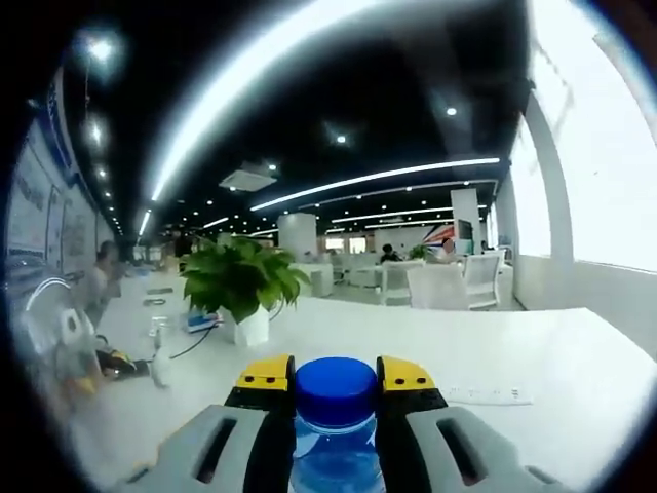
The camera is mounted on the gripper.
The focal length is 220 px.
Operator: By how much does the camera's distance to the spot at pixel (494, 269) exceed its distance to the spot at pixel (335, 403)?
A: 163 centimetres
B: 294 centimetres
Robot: A
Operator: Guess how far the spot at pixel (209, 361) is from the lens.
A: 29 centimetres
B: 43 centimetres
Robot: B
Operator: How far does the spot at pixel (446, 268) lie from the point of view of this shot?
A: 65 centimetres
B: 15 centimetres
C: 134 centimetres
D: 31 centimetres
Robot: C
